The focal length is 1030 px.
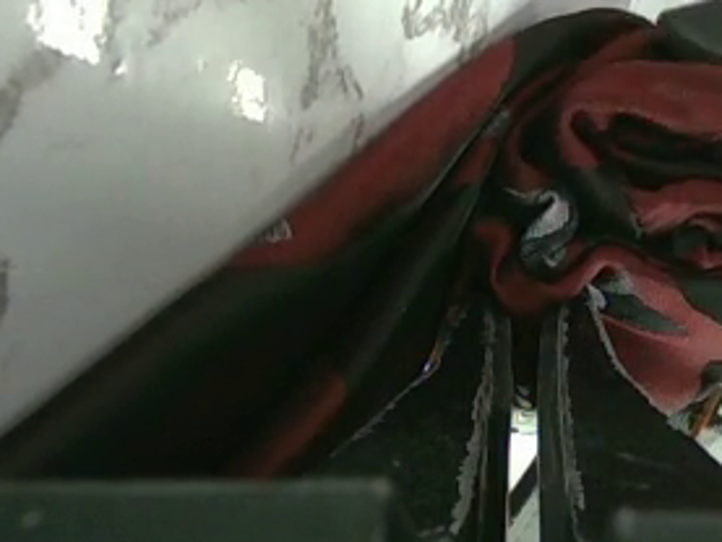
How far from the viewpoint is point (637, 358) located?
0.14 m

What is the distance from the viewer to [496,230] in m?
0.13

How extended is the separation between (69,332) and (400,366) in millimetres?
47

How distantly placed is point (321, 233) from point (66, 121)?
0.04 meters

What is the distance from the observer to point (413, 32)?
10.6 centimetres

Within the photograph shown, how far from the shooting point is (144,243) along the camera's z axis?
87mm

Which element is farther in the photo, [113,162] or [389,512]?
[113,162]

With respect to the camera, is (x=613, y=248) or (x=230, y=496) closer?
(x=230, y=496)

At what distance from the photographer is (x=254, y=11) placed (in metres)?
0.08

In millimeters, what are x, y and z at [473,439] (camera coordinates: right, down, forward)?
(10, 14, 89)

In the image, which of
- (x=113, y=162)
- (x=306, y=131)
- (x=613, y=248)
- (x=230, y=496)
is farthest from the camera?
(x=613, y=248)

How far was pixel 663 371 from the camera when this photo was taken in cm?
13.7

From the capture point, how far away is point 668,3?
7.61 inches

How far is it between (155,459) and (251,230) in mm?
22

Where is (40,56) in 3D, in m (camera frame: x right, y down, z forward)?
(-0.020, -0.013, 0.066)

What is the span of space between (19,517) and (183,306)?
59mm

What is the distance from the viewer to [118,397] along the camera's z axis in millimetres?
90

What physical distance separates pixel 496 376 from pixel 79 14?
57 mm

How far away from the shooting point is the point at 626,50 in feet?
0.46

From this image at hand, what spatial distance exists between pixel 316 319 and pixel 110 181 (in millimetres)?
37

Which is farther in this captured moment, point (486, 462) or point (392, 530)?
point (486, 462)

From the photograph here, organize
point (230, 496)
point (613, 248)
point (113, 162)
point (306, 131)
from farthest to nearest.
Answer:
point (613, 248) → point (306, 131) → point (113, 162) → point (230, 496)

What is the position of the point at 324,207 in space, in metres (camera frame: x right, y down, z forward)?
(-0.003, -0.007, 0.106)
